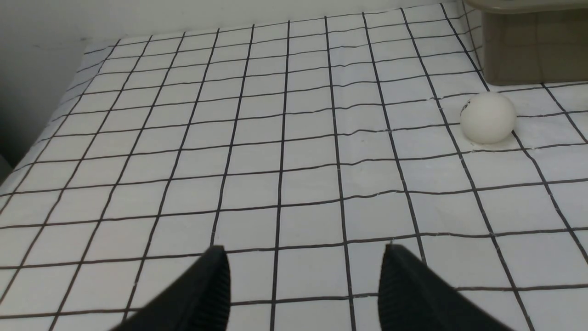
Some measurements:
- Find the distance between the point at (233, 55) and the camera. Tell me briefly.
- Relative to the camera, the point at (233, 55) sits at a depth of 49.3 cm.
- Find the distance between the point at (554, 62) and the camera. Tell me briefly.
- Relative to the camera, the point at (554, 62) sits at a depth of 35.8 cm.
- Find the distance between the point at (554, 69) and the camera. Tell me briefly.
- Relative to the camera, the point at (554, 69) sits at a depth of 36.4 cm.
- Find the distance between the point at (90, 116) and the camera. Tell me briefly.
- Relative to the camera, the point at (90, 116) sits at a depth of 43.6 cm.
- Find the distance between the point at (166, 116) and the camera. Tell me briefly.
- Relative to the camera, the point at (166, 116) sits at a depth of 41.9 cm.
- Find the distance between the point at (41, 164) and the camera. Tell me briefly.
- Relative to the camera, the point at (41, 164) sits at a depth of 38.7 cm.
